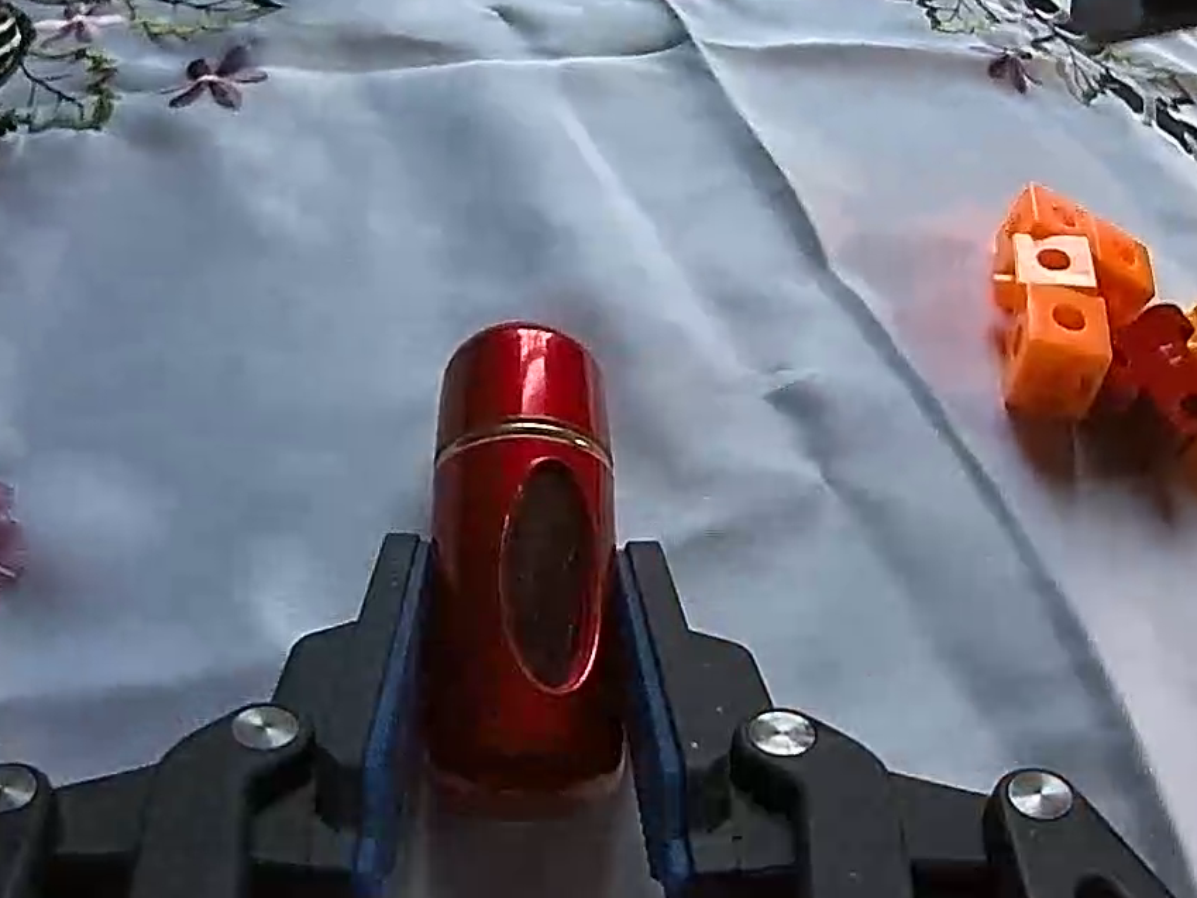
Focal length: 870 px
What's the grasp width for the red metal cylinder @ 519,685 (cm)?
About 2.3 cm across.
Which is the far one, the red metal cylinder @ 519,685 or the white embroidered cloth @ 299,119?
My answer is the white embroidered cloth.
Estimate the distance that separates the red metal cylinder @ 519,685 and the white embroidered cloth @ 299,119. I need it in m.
They're about 0.148 m apart.
